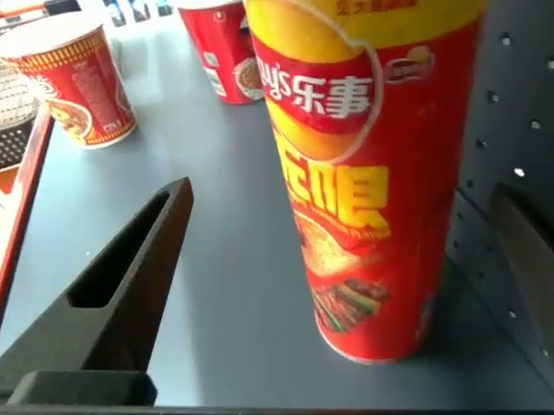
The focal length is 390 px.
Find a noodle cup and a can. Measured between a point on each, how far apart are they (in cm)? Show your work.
Noodle cup: at (211, 10), depth ≈ 33.2 cm
Can: at (52, 49), depth ≈ 31.1 cm
Offset in the image plane ≈ 13.0 cm
Depth offset = 33.2 − 31.1 = 2.1 cm
Distance = √(offset in the image plane² + depth offset²) = √(13.0² + 2.1²) = 13.2 cm
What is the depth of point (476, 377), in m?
0.202
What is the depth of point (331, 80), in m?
0.095
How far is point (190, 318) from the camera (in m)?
0.251
